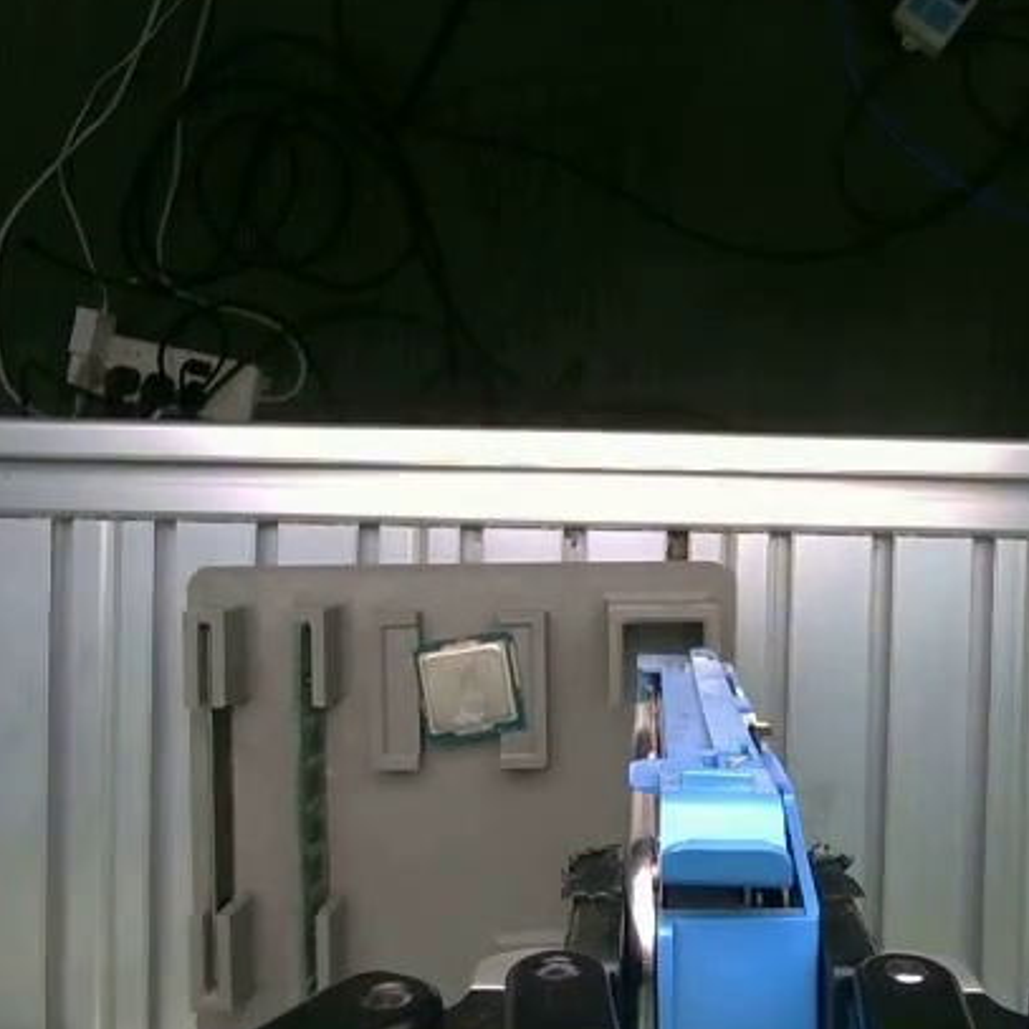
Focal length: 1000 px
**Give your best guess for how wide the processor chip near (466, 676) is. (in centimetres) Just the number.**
3

